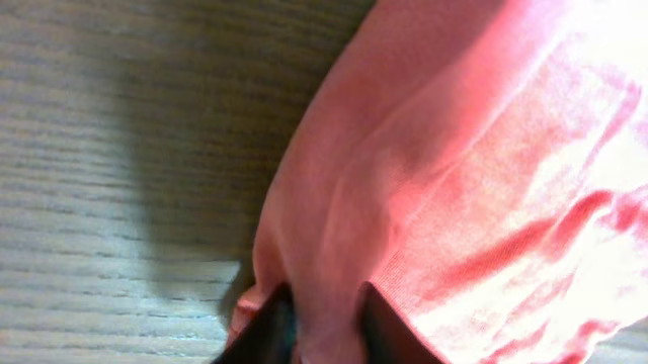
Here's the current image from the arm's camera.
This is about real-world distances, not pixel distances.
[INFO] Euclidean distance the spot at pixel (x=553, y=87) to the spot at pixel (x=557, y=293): 3.2 inches.
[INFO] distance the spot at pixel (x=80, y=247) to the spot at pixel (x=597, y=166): 6.3 inches.
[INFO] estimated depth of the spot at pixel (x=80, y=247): 3.5 inches.
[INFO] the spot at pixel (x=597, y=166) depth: 4.3 inches.
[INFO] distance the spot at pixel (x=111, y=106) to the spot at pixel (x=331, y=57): 2.2 inches.
